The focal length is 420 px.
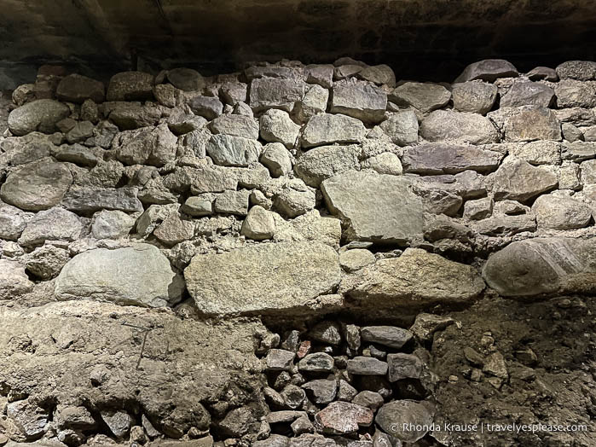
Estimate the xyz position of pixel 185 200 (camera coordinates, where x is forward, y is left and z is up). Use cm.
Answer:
(144, 38, 8)

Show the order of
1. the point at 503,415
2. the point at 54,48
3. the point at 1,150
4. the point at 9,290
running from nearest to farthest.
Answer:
the point at 503,415 → the point at 9,290 → the point at 1,150 → the point at 54,48

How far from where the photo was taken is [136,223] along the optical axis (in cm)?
141

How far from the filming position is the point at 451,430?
1014mm

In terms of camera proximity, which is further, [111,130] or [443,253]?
[111,130]

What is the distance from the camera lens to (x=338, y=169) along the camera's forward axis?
1445mm

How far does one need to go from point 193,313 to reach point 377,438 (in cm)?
59

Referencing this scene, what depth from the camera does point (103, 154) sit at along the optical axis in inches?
60.3

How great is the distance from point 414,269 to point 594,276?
489 mm

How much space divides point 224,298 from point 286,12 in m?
1.15

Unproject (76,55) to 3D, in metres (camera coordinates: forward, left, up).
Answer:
(1.84, 0.96, 0.73)

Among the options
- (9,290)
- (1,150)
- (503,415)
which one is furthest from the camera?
(1,150)

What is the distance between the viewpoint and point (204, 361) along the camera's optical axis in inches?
43.9

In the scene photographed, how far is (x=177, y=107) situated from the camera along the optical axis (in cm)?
163

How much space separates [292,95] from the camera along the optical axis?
160cm

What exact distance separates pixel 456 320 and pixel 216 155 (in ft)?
3.09

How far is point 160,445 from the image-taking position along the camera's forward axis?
39.1 inches

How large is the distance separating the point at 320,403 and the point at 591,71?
162 centimetres

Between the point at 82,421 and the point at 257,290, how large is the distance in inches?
20.8

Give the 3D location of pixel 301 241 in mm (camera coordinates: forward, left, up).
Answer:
(1298, -10, -56)

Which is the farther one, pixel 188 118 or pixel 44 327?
pixel 188 118

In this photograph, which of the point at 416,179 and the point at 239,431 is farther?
the point at 416,179

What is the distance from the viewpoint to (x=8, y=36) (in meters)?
1.75
